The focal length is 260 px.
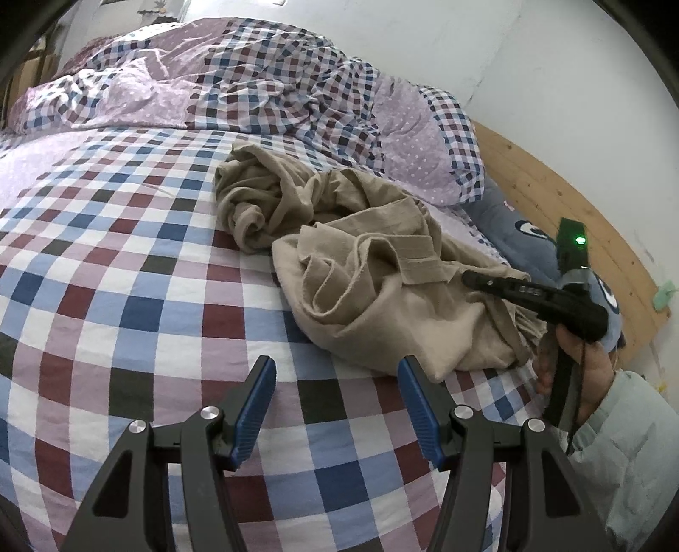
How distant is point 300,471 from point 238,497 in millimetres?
34

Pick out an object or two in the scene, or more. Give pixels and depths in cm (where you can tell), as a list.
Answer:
- checked sheet (127,297): 12.3 cm
- beige garment (382,272)

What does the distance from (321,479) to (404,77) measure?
1521 millimetres

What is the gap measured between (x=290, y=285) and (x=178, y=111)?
51.2 centimetres

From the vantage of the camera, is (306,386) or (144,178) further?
(144,178)

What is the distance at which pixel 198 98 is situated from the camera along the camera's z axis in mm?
384

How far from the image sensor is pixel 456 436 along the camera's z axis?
0.233ft

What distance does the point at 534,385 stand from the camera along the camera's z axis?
252 mm

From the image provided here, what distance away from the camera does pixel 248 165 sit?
211 mm

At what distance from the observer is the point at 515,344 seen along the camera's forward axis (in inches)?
9.85

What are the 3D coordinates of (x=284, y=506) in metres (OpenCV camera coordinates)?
(-0.023, 0.100, 0.091)

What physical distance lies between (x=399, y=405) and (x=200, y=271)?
0.16 m

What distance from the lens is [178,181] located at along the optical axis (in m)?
0.24

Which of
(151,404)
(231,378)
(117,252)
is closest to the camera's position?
(151,404)

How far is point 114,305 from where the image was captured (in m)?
0.11

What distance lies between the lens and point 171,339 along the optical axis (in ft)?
0.39

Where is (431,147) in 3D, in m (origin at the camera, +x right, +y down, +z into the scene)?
(0.300, -0.449, 0.669)

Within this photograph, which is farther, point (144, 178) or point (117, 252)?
point (144, 178)
